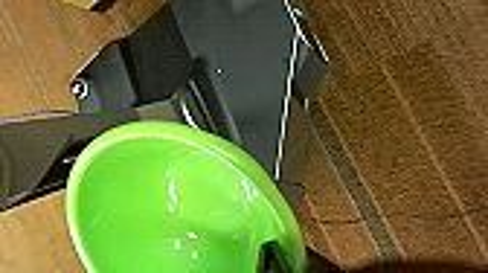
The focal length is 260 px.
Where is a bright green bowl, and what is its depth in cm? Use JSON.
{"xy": [175, 207], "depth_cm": 17.3}
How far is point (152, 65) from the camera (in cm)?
67.1
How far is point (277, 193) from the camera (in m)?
0.136
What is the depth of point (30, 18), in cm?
124.0
